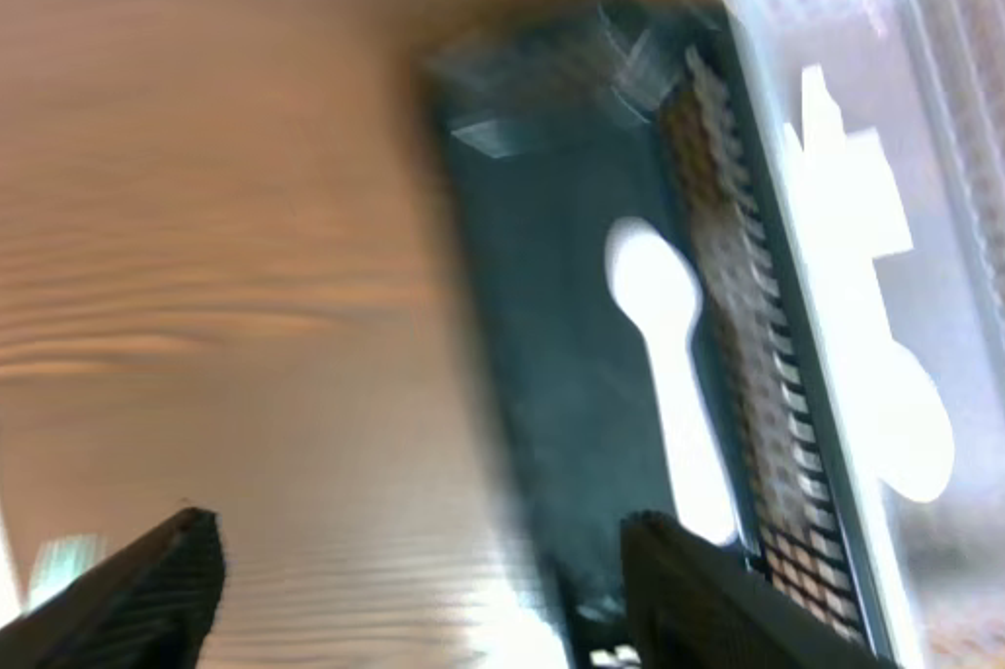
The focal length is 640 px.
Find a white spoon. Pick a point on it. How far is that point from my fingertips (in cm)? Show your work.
Where the fingertips would meet: pixel (407, 543), depth ≈ 9.5 cm
White spoon: pixel (654, 289), depth ≈ 30.9 cm
Forward = object depth - fingertip depth = 30.9 - 9.5 = 21.4 cm
Right of the fingertips ≈ 11.8 cm
Down from the fingertips ≈ -4.8 cm
Distance = sqrt(forward^2 + right^2 + down^2) = sqrt(21.4^2 + 11.8^2 + (-4.8)^2) = 24.9 cm
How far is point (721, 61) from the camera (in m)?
0.236
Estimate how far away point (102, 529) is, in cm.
34.8
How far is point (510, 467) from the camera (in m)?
0.324
